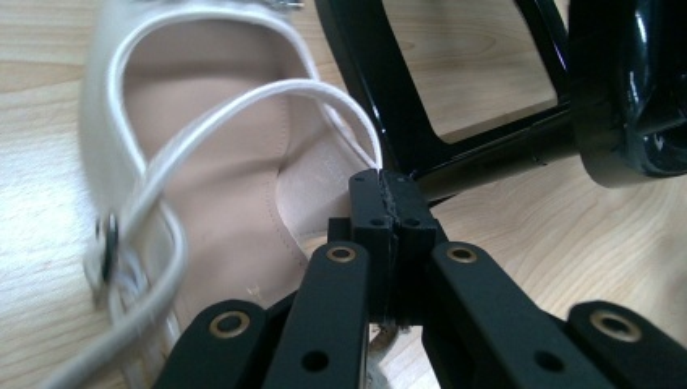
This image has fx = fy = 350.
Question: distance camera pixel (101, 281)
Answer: 97 mm

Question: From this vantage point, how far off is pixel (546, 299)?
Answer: 240 mm

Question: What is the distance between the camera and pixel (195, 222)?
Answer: 123 mm

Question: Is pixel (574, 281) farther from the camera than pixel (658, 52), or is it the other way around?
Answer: pixel (574, 281)

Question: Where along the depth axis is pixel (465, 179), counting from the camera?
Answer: 156 mm

